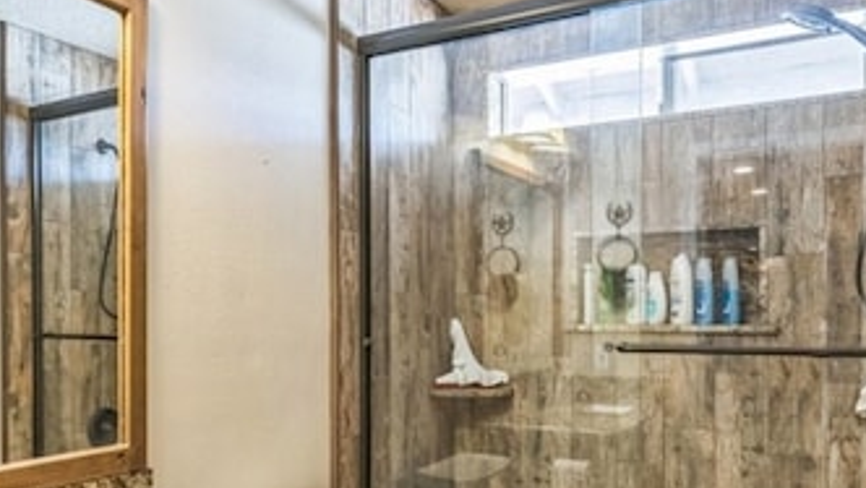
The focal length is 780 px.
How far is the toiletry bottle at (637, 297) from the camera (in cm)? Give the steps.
Edges: (636, 262), (636, 324)
Real span ≈ 22.2 cm
Apparent span = 324 - 262 = 62 px
Distance from the camera = focal length × real span / apparent span = 780 × 22.2 / 62 = 279.3 cm
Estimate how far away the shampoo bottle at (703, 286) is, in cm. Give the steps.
Edges: (703, 256), (704, 325)
Real span ≈ 24.4 cm
Apparent span = √((704 - 703)² + (325 - 256)²) = 69 px
Distance from the camera = focal length × real span / apparent span = 780 × 24.4 / 69 = 275.8 cm
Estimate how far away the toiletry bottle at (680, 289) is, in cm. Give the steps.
Edges: (680, 252), (682, 326)
Real span ≈ 25.9 cm
Apparent span = √((682 - 680)² + (326 - 252)²) = 74 px
Distance from the camera = focal length × real span / apparent span = 780 × 25.9 / 74 = 273.0 cm
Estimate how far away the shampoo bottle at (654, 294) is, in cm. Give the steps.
Edges: (656, 270), (656, 324)
Real span ≈ 19.5 cm
Apparent span = 324 - 270 = 54 px
Distance from the camera = focal length × real span / apparent span = 780 × 19.5 / 54 = 281.7 cm
